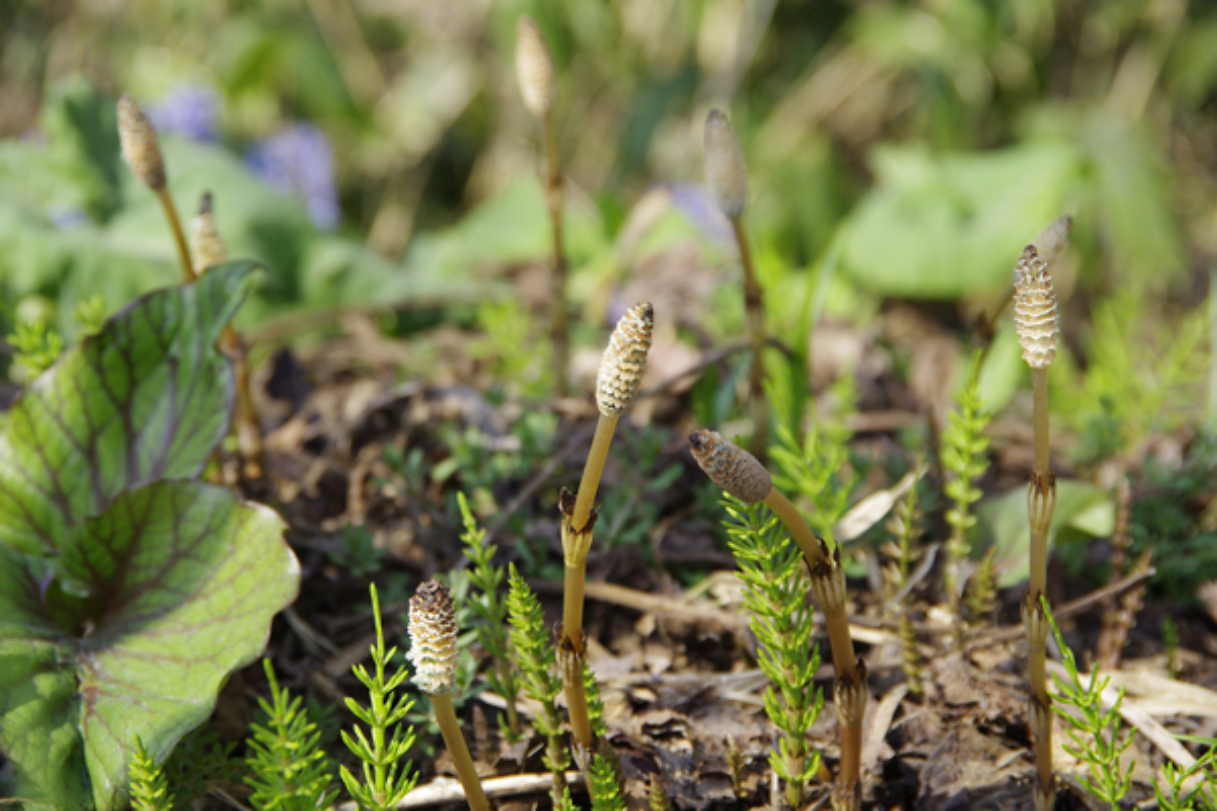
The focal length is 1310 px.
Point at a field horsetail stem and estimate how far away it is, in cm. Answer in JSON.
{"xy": [583, 513], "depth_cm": 32.9}
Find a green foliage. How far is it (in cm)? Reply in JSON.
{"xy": [779, 635], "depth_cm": 34.0}
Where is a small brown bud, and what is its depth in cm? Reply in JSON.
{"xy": [1035, 309], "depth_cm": 31.6}
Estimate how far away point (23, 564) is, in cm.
40.4
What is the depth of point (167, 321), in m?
0.426
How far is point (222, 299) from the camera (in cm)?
41.2
